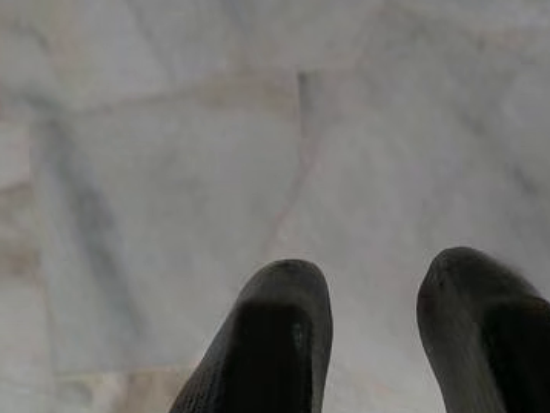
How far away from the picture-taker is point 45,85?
84.3 centimetres

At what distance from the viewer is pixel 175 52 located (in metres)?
0.779

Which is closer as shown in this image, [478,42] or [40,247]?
[478,42]

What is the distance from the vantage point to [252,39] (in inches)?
29.35

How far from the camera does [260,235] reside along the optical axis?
717 millimetres

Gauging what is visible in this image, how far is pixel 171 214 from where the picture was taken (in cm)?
75.3

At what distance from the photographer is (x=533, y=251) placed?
630 millimetres

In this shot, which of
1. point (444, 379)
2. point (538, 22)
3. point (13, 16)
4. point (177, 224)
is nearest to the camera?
point (444, 379)

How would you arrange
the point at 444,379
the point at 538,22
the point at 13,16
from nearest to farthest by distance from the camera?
the point at 444,379, the point at 538,22, the point at 13,16

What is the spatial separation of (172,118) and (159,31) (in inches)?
4.52

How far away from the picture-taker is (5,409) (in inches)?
31.83

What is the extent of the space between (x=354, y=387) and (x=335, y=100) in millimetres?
320

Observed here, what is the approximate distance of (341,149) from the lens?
699 mm

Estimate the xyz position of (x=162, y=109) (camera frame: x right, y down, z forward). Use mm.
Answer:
(-135, -116, 775)

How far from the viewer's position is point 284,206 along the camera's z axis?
2.334 ft

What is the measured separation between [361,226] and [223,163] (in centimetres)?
18.0

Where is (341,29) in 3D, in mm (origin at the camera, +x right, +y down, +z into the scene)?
(76, -200, 713)

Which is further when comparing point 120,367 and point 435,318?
point 120,367

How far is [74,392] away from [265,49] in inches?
18.62

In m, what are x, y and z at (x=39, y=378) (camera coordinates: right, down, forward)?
(-0.293, 0.215, 0.794)

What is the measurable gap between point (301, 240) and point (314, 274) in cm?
61.0

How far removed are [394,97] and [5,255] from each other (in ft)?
1.742

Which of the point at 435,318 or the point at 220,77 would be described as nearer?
the point at 435,318
